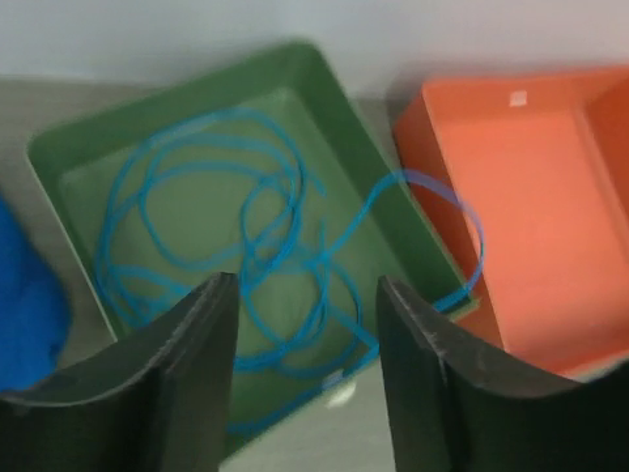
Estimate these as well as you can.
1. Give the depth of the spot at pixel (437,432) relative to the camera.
7cm.
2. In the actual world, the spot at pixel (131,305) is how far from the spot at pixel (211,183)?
9cm.
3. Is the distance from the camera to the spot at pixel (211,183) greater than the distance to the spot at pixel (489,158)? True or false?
False.
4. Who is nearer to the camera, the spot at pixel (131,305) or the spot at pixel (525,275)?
The spot at pixel (131,305).
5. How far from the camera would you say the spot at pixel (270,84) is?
35cm.
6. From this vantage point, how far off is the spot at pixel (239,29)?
30cm.
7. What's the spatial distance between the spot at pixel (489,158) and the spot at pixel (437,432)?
36cm.
